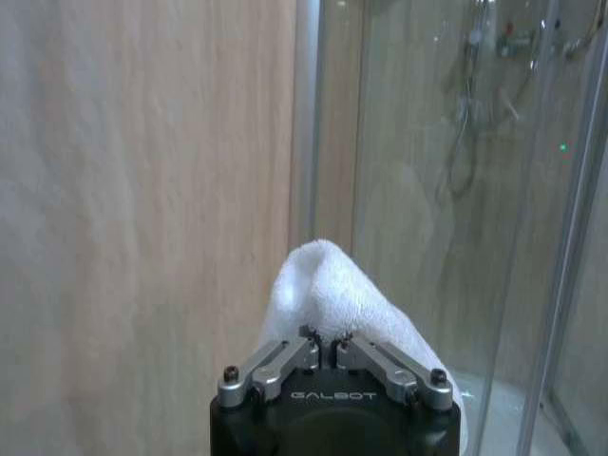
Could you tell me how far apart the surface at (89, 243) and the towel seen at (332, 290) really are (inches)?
7.1 inches.
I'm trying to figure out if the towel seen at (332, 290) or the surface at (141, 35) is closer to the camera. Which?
The towel seen at (332, 290).
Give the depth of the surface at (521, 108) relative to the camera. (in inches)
17.8 inches.
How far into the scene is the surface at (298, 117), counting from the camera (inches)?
20.8 inches.
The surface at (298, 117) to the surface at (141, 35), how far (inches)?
12.2 inches.
